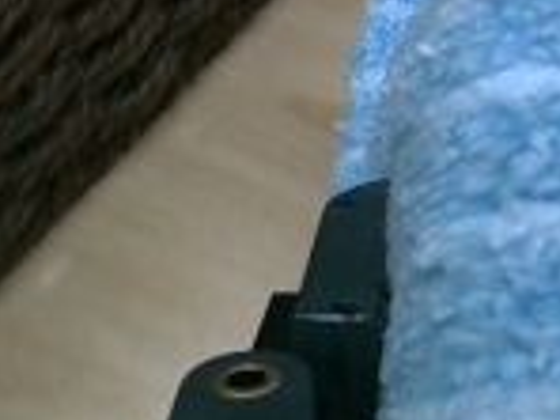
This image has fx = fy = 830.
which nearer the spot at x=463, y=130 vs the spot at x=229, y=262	The spot at x=463, y=130
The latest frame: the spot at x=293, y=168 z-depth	20.5 centimetres
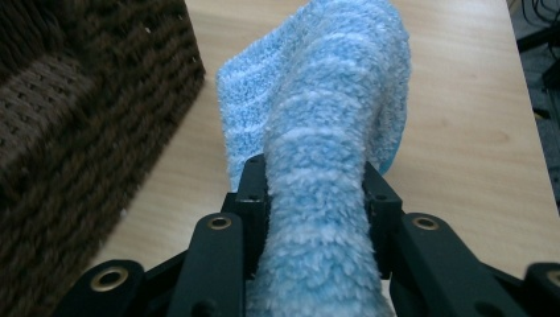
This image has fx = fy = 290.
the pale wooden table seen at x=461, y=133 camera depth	20.8 centimetres
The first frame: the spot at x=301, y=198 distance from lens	20.0 centimetres
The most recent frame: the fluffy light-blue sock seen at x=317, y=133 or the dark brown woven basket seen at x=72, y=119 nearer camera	The fluffy light-blue sock
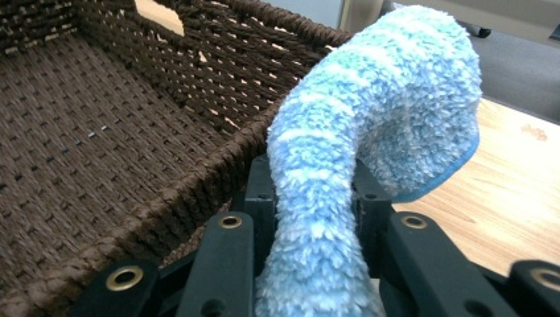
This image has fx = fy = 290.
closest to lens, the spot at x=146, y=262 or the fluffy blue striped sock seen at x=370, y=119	The spot at x=146, y=262
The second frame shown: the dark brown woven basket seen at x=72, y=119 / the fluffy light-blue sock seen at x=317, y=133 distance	11.2 centimetres
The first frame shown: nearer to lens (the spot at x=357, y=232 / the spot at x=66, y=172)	The spot at x=357, y=232
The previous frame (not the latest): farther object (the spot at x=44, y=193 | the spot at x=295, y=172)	The spot at x=44, y=193
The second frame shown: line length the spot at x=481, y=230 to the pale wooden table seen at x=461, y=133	7.5 centimetres
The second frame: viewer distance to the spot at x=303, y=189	7.6 centimetres
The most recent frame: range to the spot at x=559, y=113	130.9 centimetres
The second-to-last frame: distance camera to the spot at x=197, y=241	6.6 centimetres
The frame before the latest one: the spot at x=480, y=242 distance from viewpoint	16.4 centimetres
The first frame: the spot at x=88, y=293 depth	19.6 centimetres
